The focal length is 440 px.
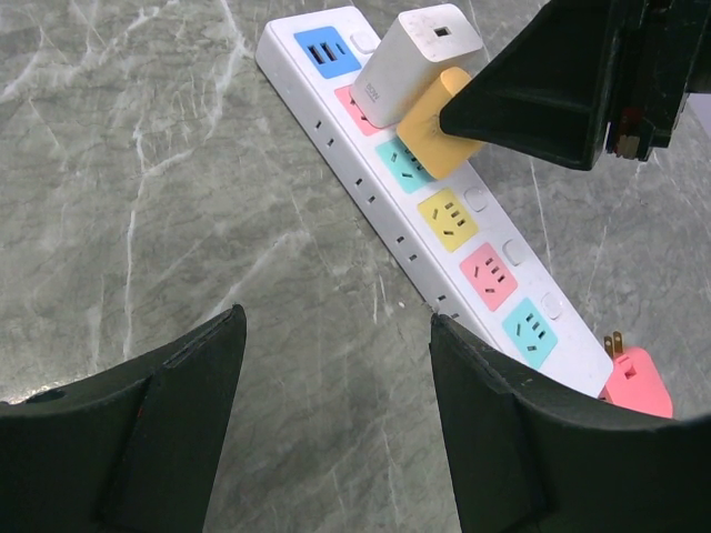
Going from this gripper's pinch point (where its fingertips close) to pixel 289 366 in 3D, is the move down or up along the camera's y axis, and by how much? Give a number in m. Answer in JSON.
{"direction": "down", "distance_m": 0.031}

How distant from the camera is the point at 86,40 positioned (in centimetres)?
22.9

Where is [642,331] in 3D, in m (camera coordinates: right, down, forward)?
(0.243, 0.052, 0.362)

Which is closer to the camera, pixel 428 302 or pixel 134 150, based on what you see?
pixel 134 150

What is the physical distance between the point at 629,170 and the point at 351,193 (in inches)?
13.66

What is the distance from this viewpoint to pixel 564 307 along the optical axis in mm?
280

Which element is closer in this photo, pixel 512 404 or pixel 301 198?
pixel 512 404

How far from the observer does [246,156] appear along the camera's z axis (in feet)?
0.816

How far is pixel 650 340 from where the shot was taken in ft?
1.190

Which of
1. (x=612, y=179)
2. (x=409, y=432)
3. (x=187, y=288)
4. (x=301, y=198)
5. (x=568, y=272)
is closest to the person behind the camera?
(x=187, y=288)

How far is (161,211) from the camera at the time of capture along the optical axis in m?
0.216

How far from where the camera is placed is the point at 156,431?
0.278ft

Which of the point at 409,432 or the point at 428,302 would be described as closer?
the point at 409,432

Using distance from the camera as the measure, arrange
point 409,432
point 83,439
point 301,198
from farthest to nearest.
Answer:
point 301,198 > point 409,432 > point 83,439

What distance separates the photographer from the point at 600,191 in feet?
1.339

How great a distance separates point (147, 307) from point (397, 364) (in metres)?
0.133

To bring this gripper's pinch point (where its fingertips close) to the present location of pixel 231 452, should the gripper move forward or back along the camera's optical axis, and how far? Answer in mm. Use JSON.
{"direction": "forward", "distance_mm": 43}

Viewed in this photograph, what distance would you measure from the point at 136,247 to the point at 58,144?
0.201 ft

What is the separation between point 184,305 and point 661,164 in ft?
1.753

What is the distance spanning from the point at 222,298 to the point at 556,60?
7.10 inches

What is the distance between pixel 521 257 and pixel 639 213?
0.773 ft

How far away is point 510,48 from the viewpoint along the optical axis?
0.179 metres

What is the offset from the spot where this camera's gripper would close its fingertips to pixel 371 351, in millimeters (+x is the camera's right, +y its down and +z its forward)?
(16, 28, 92)

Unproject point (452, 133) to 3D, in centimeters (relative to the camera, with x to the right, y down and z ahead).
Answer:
(5.0, -6.9, 22.0)

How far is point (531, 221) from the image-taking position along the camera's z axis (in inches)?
13.60

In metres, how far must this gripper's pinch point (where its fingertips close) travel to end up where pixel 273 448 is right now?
0.089

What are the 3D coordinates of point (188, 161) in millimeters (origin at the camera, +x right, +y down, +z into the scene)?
(-88, -58, 231)
